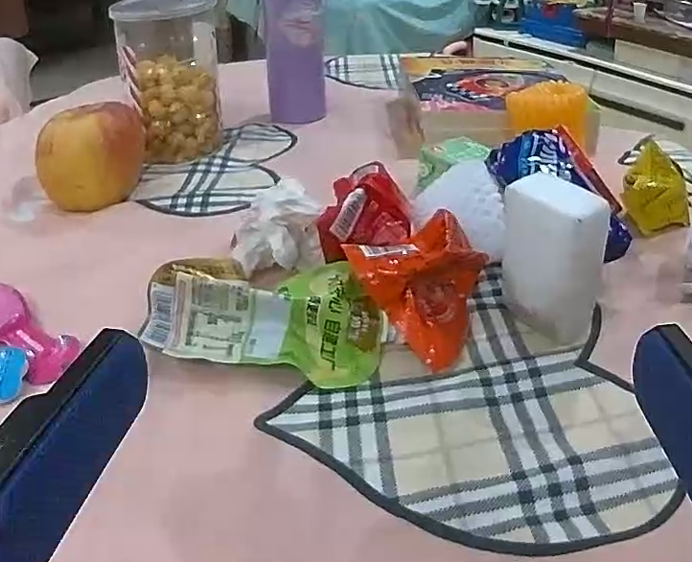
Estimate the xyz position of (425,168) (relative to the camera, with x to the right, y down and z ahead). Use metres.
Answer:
(0.060, -0.085, 0.440)

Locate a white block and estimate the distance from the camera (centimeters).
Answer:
(554, 256), 26.9 centimeters

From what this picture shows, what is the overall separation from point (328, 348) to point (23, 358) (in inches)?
6.22

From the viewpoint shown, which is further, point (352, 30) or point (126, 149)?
point (352, 30)

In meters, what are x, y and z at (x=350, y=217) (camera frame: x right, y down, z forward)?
(0.002, -0.033, 0.311)

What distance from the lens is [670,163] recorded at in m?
0.37

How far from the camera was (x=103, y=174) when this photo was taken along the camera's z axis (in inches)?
16.00

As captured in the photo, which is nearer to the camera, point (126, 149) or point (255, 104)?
point (126, 149)

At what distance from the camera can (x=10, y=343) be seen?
28.3cm

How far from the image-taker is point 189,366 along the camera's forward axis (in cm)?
28.7

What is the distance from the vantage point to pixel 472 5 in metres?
1.91

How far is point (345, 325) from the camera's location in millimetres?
289

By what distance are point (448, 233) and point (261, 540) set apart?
0.581 ft

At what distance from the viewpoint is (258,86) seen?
0.70m

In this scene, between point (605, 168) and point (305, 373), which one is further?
point (605, 168)

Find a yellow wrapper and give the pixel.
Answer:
[655, 189]

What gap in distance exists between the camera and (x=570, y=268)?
0.877ft

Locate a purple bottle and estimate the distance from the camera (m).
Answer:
(295, 31), 0.541 m

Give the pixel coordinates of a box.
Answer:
[472,93]

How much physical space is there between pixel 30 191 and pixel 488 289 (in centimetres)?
37.7

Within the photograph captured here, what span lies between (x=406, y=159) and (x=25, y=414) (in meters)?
0.45

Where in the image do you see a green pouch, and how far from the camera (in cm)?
[262,323], 29.2 cm

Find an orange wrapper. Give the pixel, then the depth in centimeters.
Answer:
[420,280], 28.7 centimeters
